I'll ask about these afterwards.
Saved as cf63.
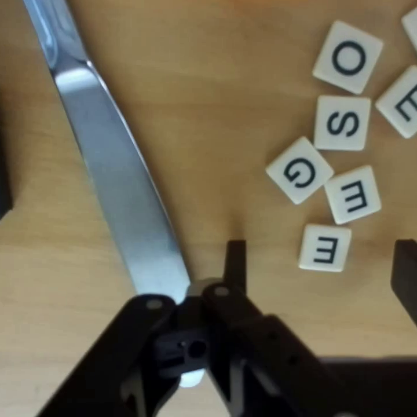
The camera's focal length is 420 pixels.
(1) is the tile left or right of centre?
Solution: right
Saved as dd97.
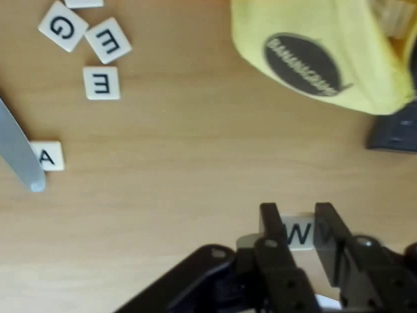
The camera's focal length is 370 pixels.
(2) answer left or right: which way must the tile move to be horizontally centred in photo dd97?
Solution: right
